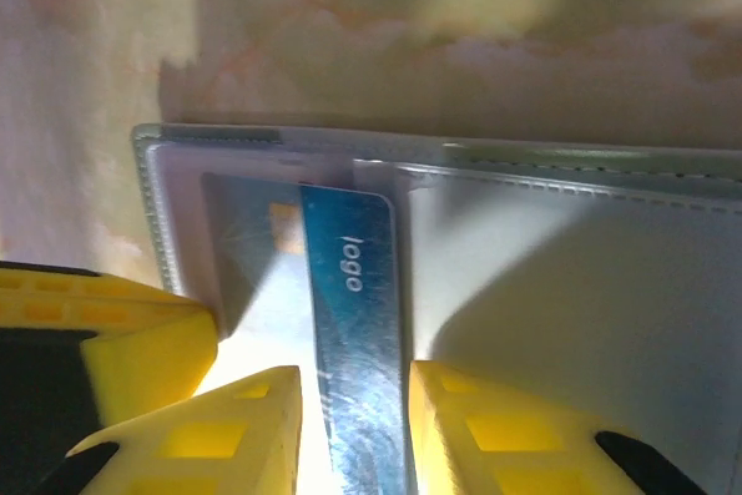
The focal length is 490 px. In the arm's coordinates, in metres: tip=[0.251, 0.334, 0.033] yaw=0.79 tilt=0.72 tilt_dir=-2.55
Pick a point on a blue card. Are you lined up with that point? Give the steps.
Blue card: pixel (362, 308)
Going straight down, the gripper lands at: (386, 361)
Gap right in the image ≈ -0.006 m
Gap up in the image ≈ 0.011 m
Image right, in the arm's axes = (cos(yaw), sin(yaw)) = (cos(0.79), sin(0.79)) = (0.704, 0.710)
Image up, in the arm's axes = (-sin(yaw), cos(yaw)) = (-0.710, 0.704)
Move = gap right * image right + gap up * image up = -0.006 * (0.704, 0.710) + 0.011 * (-0.710, 0.704) = (-0.012, 0.003) m
Target = tip + move = (0.251, 0.334) + (-0.012, 0.003) = (0.239, 0.337) m
Distance to move = sqrt((-0.012)^2 + 0.003^2) = 0.012 m
Lined up (within 0.02 m)? 0.012 < 0.02, so yes
